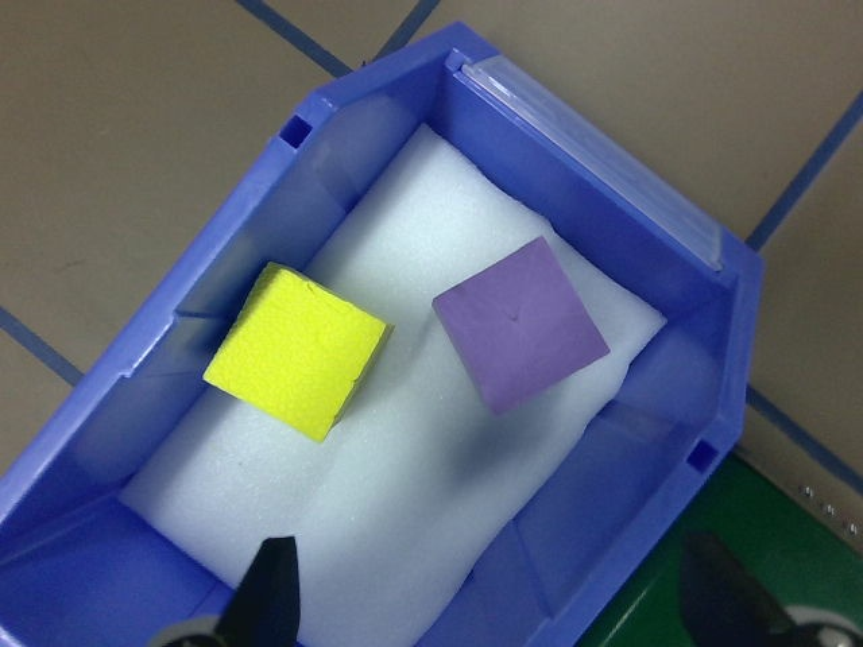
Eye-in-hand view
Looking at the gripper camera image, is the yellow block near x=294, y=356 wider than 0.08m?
nope

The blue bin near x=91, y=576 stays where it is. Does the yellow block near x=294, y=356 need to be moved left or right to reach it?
left

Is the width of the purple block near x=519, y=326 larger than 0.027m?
yep

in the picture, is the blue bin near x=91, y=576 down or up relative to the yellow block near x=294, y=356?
down

